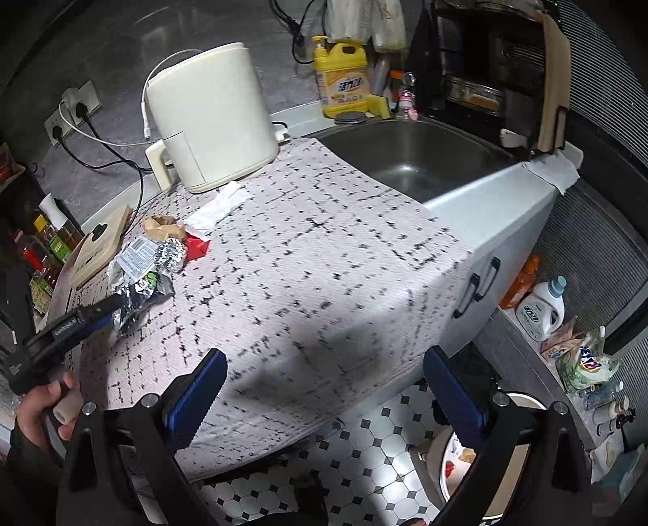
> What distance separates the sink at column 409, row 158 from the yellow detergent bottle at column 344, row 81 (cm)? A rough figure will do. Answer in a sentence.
Measured in 3D, the distance from the sink at column 409, row 158 to the yellow detergent bottle at column 344, row 81 is 27 cm.
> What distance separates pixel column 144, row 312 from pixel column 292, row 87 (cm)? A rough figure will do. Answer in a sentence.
Measured in 3D, the distance from pixel column 144, row 312 to pixel column 292, row 87 is 62 cm.
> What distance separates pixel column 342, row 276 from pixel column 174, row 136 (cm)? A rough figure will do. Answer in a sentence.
Measured in 3D, the distance from pixel column 342, row 276 to pixel column 174, row 136 is 36 cm.
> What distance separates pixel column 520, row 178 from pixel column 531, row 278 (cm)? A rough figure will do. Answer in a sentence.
Measured in 3D, the distance from pixel column 520, row 178 to pixel column 531, row 278 is 46 cm.
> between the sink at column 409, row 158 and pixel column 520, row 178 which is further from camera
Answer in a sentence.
Of the sink at column 409, row 158 and pixel column 520, row 178, the more remote from the camera is the sink at column 409, row 158.
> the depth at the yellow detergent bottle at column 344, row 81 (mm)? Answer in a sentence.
The depth of the yellow detergent bottle at column 344, row 81 is 485 mm.
